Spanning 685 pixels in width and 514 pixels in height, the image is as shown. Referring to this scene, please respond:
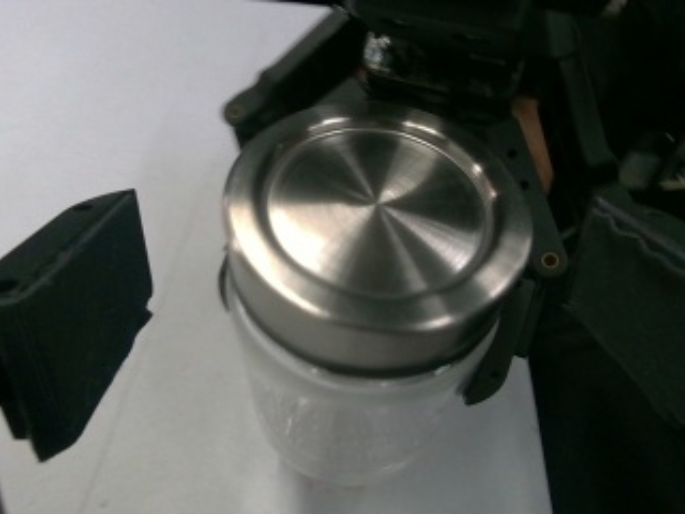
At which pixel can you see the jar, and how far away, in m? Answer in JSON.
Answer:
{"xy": [349, 412], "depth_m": 0.120}

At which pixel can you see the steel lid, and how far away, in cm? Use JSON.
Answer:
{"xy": [377, 230], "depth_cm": 10.5}

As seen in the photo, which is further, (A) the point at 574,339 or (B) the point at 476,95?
(A) the point at 574,339

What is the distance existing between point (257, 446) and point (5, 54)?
394mm

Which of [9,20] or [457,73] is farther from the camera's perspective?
[9,20]

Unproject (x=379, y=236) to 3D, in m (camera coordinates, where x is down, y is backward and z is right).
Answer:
(-0.005, -0.104, 0.008)

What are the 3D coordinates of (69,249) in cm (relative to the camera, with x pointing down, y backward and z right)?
(-0.1, -7.0, -4.2)

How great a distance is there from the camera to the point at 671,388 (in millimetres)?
71

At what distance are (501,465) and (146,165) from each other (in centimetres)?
28.1

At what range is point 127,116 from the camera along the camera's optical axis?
34.5 centimetres

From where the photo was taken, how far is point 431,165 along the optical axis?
11.6 centimetres

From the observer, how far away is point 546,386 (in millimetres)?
238

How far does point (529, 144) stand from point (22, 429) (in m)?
0.151

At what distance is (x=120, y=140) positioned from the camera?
1.080 ft

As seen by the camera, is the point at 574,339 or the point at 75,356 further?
the point at 574,339

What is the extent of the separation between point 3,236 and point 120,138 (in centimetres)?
10.4

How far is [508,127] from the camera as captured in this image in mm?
142

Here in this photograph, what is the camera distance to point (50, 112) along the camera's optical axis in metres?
0.341

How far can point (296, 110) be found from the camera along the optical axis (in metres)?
0.158
